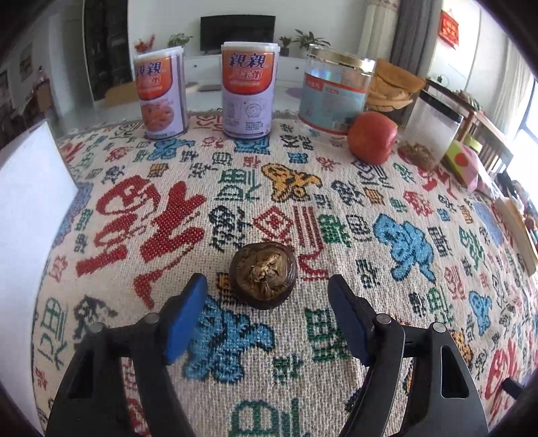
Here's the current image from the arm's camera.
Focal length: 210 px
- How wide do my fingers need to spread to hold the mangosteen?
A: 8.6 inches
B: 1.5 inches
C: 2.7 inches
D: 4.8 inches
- B
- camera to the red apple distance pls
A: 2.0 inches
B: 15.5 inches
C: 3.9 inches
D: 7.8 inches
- D
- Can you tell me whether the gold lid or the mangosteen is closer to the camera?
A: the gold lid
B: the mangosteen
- B
